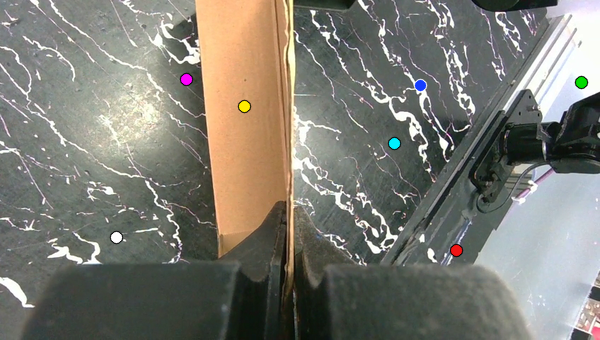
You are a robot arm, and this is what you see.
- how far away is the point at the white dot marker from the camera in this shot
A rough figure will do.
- Around 0.25 m.
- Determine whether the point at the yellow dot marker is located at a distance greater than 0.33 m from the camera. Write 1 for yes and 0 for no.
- 0
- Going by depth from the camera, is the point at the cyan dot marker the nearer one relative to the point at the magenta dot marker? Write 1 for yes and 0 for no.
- 0
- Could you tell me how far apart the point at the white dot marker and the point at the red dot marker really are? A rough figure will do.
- Around 0.44 m.
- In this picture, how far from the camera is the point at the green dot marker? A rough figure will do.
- Around 0.59 m.
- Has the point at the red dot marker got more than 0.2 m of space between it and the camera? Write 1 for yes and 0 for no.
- 1
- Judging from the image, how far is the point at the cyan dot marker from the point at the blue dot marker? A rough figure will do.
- Around 0.09 m.
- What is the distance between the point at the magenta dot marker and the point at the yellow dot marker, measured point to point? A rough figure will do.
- Around 0.13 m.
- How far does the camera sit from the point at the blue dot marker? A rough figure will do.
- Around 0.40 m.
